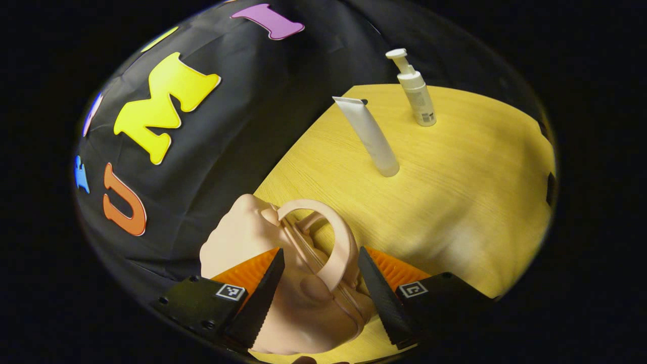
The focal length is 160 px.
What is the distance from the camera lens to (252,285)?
0.248 feet

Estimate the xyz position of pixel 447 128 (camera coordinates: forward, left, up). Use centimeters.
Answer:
(23.0, -24.9, 12.8)

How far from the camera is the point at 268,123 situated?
0.47 meters

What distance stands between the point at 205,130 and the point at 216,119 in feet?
0.16

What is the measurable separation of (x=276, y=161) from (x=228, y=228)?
38.6cm

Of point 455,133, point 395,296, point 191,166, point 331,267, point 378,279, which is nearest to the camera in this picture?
point 395,296

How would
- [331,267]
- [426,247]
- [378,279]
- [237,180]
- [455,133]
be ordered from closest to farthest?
[378,279]
[331,267]
[426,247]
[455,133]
[237,180]

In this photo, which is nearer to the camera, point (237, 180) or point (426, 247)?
point (426, 247)

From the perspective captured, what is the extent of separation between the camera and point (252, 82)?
36.5 cm

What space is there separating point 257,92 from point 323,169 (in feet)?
1.13

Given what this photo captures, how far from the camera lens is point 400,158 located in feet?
0.89

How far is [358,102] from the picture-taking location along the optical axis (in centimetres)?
15.0

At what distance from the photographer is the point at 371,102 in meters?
0.42

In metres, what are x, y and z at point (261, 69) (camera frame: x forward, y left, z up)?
(0.353, 0.188, 0.407)

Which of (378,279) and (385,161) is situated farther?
(385,161)

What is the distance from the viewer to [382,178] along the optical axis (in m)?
0.27

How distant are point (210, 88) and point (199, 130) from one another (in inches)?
5.92

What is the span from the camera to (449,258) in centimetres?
13.9

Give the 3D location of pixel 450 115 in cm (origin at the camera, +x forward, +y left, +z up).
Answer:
(23.4, -27.8, 17.1)

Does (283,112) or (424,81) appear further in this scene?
(283,112)

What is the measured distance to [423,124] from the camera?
0.857 ft

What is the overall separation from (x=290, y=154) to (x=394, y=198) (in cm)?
38.4

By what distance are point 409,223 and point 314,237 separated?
167mm
